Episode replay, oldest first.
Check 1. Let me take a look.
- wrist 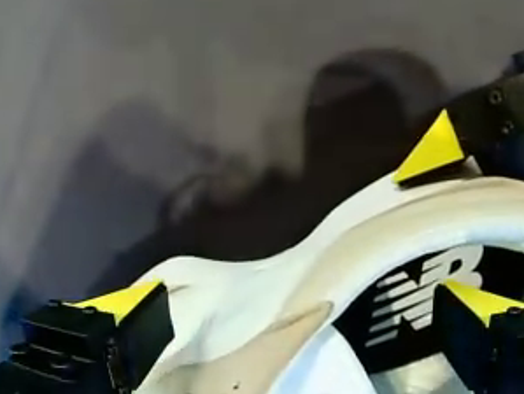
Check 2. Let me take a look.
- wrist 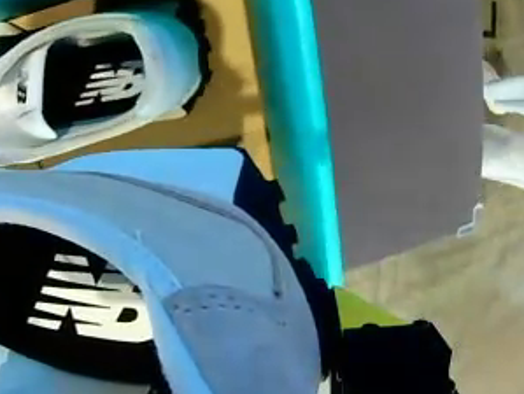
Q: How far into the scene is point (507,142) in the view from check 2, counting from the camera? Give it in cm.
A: 82.7 cm
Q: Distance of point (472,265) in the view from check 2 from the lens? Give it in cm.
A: 157.3 cm
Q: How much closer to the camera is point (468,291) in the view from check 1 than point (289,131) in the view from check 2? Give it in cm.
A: 13.1 cm
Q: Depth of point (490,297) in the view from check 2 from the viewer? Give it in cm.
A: 171.5 cm
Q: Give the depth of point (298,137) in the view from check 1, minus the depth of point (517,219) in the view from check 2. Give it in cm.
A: -134.4 cm
